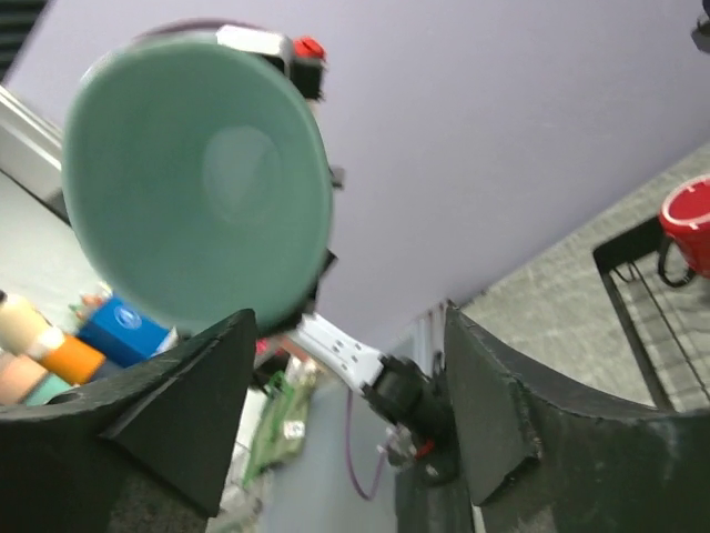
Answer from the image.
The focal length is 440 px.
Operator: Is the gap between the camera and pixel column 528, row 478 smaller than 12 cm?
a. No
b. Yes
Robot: b
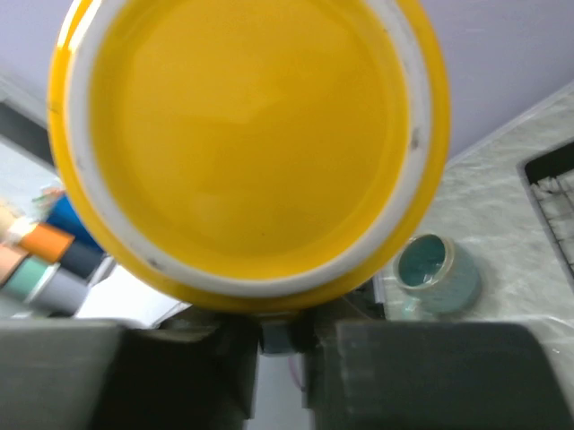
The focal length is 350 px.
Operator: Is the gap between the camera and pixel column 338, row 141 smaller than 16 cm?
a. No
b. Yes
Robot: b
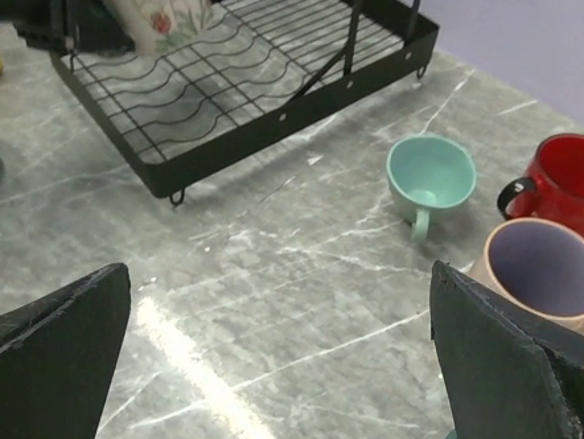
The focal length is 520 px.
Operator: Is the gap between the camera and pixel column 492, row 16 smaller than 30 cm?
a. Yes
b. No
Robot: b
